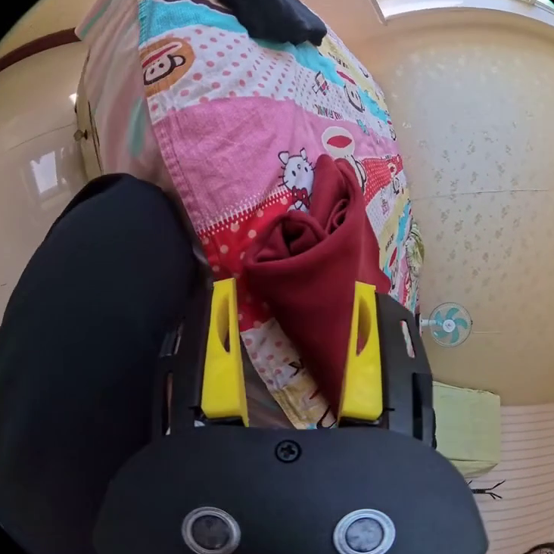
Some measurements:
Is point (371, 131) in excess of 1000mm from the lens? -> No
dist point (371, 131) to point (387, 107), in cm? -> Best guess: 109.9cm.
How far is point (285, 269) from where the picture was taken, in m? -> 0.205m, roughly.
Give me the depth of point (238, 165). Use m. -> Maybe 0.202m.
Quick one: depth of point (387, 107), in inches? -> About 49.2in.
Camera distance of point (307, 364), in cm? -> Looks like 28.3cm.
